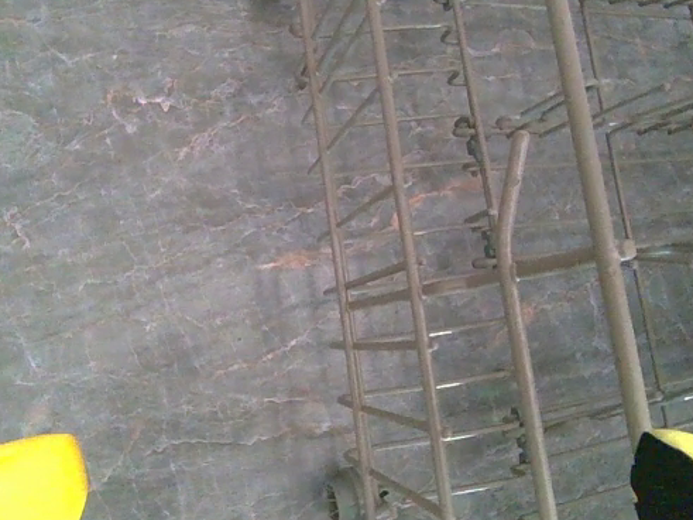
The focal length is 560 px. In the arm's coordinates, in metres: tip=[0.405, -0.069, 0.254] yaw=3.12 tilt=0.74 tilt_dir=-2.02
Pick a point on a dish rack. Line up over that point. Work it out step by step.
Dish rack: at (568, 232)
Going straight down, the gripper lands at: (212, 399)
Offset right in the image ≈ 0.252 m
Offset up in the image ≈ 0.113 m
Image right, in the arm's axes = (cos(yaw), sin(yaw)) = (cos(3.12), sin(3.12)) = (-1.000, 0.022)
Image up, in the arm's axes = (-sin(yaw), cos(yaw)) = (-0.022, -1.000)
Move = offset right · image right + offset up · image up = 0.252 · (-1.000, 0.022) + 0.113 · (-0.022, -1.000) = (-0.254, -0.107) m
New position = tip + move = (0.405, -0.069) + (-0.254, -0.107) = (0.151, -0.176) m
Distance to move = √((-0.254)² + (-0.107)²) = 0.276 m
Lined up already (within 0.02 m)? 0.276 ≥ 0.02, so no
